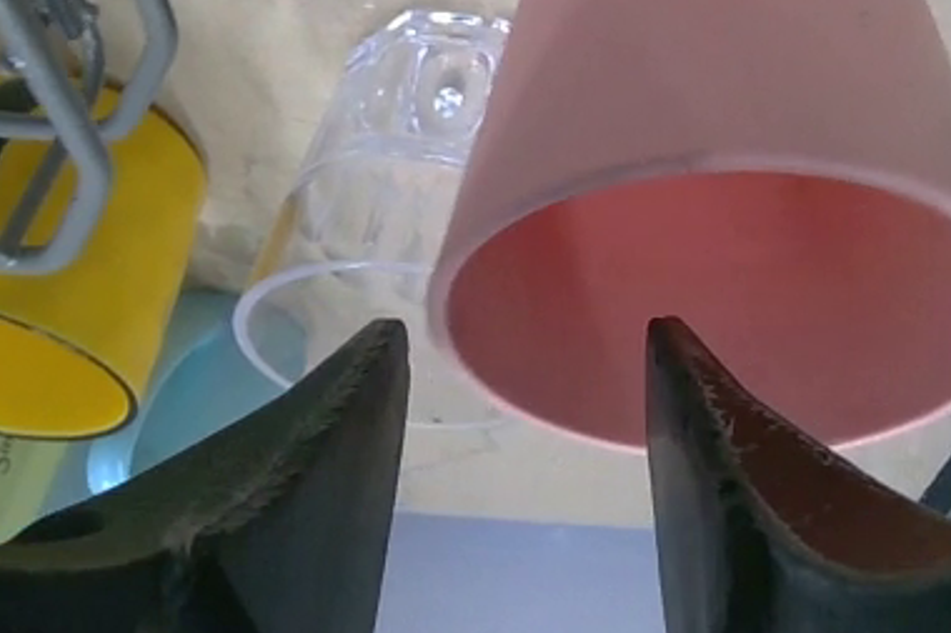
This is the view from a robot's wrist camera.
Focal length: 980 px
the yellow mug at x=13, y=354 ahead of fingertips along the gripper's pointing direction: 3.5 inches
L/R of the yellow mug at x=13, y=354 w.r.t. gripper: left
